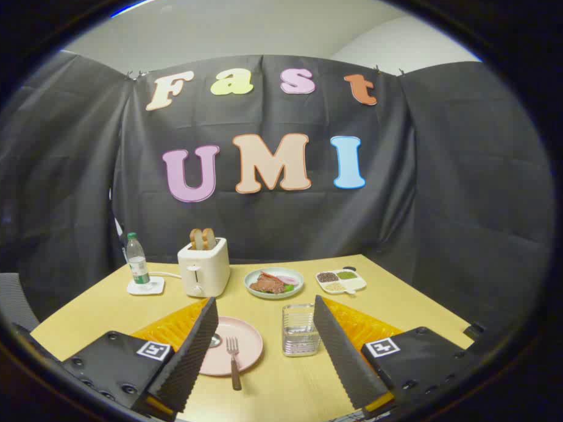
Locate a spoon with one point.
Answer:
(215, 340)

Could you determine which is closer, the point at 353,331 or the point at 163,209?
the point at 353,331

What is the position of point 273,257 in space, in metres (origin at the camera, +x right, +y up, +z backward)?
(-0.035, -0.260, -0.941)

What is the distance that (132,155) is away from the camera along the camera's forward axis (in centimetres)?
79.9

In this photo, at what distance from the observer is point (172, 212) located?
2.845 ft

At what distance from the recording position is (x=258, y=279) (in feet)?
2.122

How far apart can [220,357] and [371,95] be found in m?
1.419

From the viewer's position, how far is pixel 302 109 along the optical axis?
87.2cm

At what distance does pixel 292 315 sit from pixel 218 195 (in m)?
0.700

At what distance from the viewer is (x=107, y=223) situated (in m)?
0.761

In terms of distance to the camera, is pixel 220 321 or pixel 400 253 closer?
pixel 220 321

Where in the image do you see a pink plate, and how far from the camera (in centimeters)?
(246, 344), 33.3 centimeters

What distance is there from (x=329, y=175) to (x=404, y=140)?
51.4 centimetres

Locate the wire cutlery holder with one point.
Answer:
(299,329)

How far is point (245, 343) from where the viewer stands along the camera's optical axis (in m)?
0.336

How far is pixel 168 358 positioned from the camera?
0.050 metres

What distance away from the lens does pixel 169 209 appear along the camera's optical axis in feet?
2.833

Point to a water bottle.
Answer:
(138,259)

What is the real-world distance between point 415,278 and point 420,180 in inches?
24.37

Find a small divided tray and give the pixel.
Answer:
(341,279)

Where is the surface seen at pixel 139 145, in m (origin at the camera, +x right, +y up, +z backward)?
(-0.734, 0.416, -0.802)

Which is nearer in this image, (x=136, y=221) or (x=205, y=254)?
(x=205, y=254)

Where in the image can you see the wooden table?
(277, 384)
